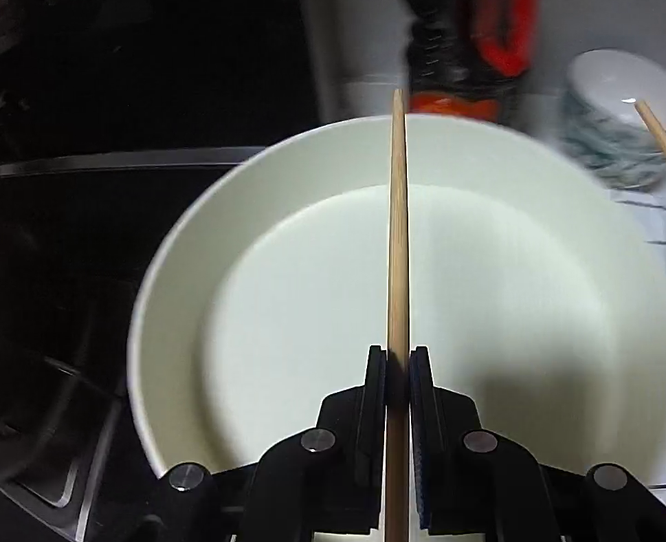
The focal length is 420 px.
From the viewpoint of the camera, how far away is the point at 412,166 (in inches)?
11.75

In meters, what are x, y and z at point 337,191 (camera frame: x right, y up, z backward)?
(0.002, 0.059, -0.310)

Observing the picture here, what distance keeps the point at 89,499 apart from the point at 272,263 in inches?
8.64

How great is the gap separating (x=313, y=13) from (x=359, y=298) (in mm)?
221

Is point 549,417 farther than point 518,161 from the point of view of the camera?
No

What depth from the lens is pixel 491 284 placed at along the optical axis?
254 mm

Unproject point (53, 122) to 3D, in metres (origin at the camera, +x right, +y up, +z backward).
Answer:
(-0.353, 0.173, -0.416)

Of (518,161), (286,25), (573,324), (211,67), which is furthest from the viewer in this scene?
(211,67)

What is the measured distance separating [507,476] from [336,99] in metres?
0.374

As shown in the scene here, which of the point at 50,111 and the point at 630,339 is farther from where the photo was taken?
the point at 50,111

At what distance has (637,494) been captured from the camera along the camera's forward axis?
0.052m

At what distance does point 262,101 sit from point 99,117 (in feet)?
0.687

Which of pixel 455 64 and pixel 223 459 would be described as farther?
pixel 455 64

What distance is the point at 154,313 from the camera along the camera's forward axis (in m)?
0.221

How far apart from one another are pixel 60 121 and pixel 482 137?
471mm

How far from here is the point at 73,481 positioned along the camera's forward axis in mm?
232

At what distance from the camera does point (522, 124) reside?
1.211ft

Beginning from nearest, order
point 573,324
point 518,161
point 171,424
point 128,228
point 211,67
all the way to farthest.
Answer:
point 171,424, point 573,324, point 518,161, point 211,67, point 128,228

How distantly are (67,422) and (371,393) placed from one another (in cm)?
24.0

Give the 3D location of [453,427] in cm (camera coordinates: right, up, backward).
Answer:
(2.5, -3.4, -8.5)

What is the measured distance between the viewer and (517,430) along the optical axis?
7.85 inches

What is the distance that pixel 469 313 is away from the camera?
24.5 cm

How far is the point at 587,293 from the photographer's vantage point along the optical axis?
23.8 centimetres
